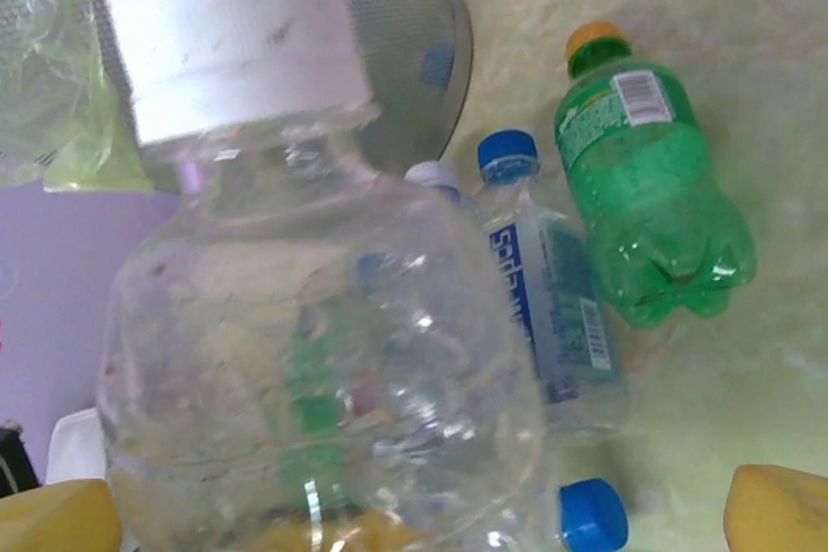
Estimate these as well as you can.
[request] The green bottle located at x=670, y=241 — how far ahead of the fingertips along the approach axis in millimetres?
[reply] 143 mm
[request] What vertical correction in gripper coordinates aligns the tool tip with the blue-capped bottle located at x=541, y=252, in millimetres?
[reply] 39 mm down
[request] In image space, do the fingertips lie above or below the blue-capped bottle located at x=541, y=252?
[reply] Below
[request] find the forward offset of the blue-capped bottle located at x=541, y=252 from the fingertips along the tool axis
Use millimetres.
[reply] 185 mm
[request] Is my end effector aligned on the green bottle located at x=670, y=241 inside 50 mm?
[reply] No
